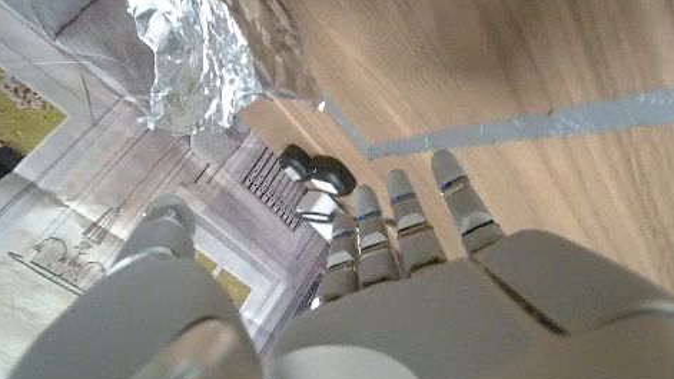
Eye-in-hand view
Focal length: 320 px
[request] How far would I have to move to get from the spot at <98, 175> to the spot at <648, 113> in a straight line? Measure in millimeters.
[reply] About 537 mm.
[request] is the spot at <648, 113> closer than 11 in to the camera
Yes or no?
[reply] Yes.
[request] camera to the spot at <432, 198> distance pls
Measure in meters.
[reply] About 0.339 m.
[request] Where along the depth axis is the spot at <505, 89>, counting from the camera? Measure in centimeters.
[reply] About 19.3 cm.
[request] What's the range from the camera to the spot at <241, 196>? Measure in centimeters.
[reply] About 53.7 cm.
